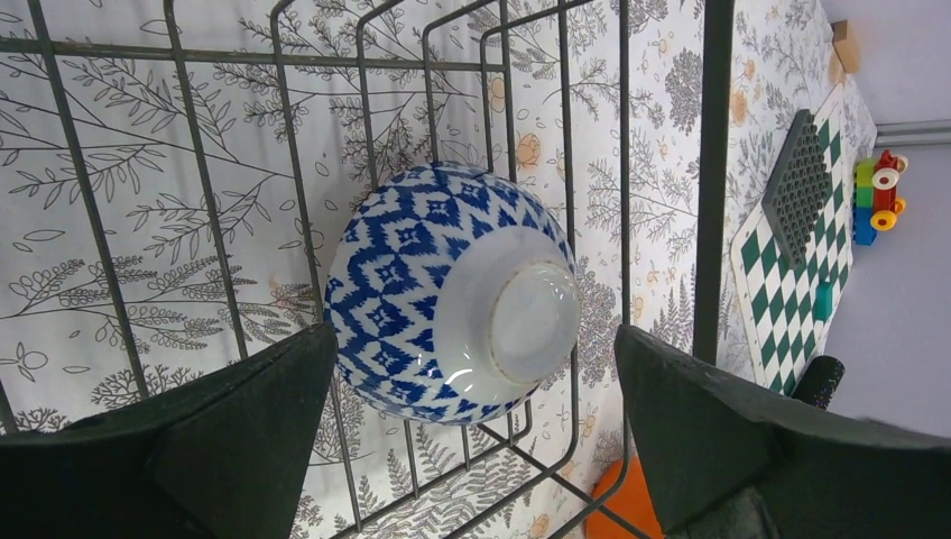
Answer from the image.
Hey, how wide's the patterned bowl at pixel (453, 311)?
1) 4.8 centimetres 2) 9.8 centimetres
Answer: 2)
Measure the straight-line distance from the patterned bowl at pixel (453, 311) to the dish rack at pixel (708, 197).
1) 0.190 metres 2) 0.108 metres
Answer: 2)
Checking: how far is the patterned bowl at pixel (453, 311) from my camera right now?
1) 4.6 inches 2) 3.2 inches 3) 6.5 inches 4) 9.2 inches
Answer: 3)
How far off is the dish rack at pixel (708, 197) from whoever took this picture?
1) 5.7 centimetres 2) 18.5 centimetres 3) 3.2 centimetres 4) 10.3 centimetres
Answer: 2)
